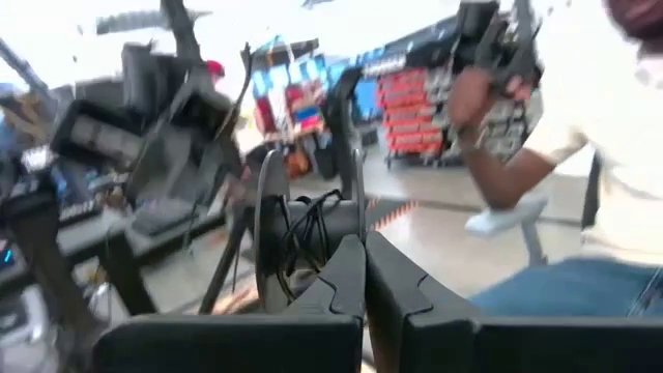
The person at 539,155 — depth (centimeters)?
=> approx. 81.7 centimeters
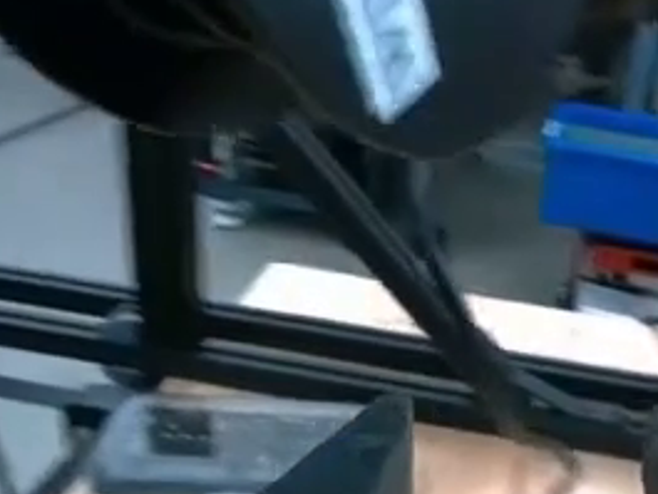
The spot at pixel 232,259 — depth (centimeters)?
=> approx. 237.5 centimeters
